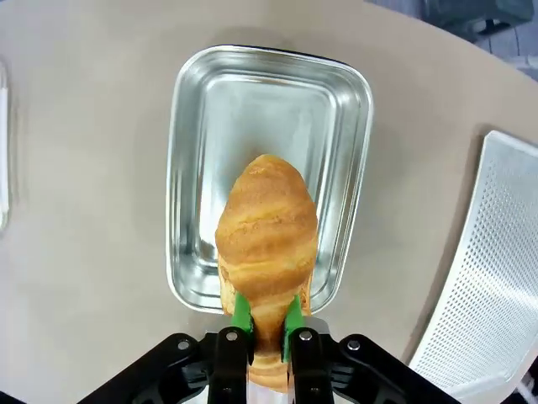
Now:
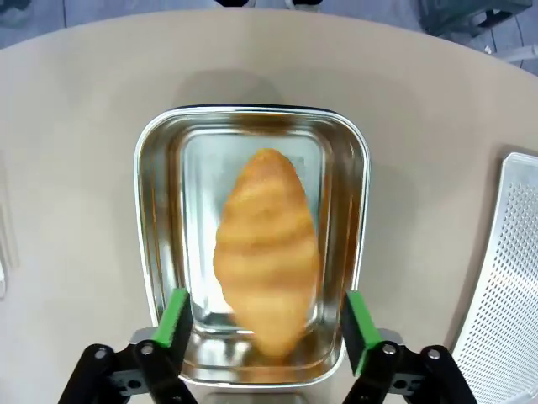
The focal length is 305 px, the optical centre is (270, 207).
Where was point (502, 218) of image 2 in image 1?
[482, 190]
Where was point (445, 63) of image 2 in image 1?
[439, 48]
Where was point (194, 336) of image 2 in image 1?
[197, 268]
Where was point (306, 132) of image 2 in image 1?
[317, 87]
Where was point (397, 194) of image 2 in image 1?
[390, 152]
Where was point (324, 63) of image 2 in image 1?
[337, 34]
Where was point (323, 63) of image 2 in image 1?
[336, 34]
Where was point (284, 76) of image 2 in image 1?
[303, 40]
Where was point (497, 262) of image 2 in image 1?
[476, 230]
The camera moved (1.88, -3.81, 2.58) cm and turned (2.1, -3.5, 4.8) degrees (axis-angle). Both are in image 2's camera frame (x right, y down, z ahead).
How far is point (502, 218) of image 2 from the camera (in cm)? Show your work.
In image 1: (482, 190)
Lens distortion: too large to triangulate
Estimated depth: about 22.6 cm
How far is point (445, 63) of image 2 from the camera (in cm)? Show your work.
In image 1: (439, 48)
Lens distortion: too large to triangulate
Estimated depth: about 19.1 cm
